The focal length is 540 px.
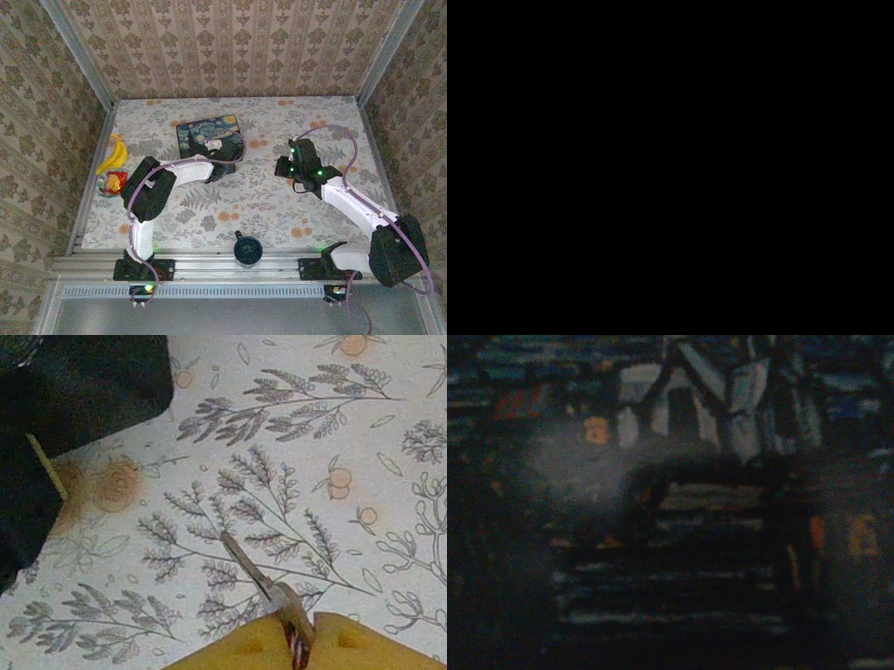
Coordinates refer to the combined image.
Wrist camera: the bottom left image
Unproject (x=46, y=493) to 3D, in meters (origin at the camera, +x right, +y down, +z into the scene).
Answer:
(-0.079, -0.005, 0.253)

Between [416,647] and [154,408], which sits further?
[154,408]

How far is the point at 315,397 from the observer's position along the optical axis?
0.770ft

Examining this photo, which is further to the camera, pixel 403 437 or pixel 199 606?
pixel 199 606

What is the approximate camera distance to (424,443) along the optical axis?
0.208 meters

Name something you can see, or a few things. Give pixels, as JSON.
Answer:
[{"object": "thin silver key", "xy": [258, 578]}]

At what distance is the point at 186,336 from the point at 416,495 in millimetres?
145

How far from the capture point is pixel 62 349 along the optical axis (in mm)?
207

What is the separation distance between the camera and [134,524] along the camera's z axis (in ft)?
0.907

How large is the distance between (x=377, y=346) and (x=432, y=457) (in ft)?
0.181

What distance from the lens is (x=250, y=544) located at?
0.242m

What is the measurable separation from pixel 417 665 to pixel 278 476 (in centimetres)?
17.0

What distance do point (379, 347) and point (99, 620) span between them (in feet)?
0.616

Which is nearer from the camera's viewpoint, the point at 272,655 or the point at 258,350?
the point at 272,655

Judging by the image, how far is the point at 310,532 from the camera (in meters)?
0.228

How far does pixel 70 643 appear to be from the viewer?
0.943 feet

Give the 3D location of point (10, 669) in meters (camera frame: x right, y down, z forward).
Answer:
(-0.111, 0.087, 0.306)

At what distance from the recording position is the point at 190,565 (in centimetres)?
25.7
